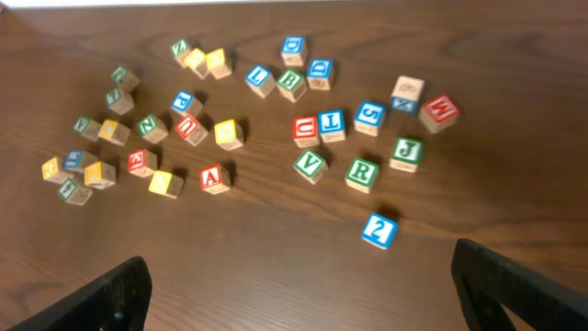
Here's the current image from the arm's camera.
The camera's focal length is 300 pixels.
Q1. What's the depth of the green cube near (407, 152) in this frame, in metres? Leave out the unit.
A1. 0.342

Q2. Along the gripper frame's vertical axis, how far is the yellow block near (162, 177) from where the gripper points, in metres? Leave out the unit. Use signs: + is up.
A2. -0.121

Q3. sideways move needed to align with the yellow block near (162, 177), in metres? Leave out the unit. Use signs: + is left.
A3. 0.185

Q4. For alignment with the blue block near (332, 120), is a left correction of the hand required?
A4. no

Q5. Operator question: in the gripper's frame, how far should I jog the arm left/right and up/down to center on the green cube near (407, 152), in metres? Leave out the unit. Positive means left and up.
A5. (-0.132, -0.058)

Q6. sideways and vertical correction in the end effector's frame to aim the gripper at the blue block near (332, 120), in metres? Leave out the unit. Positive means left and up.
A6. (-0.050, -0.037)

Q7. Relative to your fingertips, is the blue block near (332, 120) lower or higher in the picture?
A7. higher

